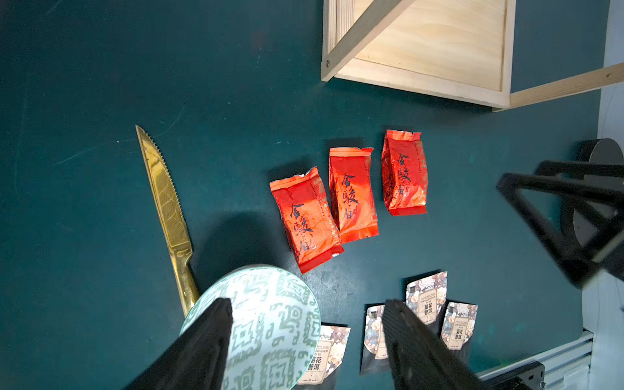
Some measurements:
1. Find the gripper displacement, left-right and up-down in the camera view, that aligns it with the green-patterned bowl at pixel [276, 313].
Left 3.4 cm; down 12.8 cm
2. Operator check: the gold serrated knife left or right of TCP?
Left
3. Follow the gripper's pointing line: does it get within 5 cm of the packet at pixel [300, 195]?
Yes
4. What left-right shift would put the TCP in line with the bag at pixel [404, 164]?
Right 11.7 cm
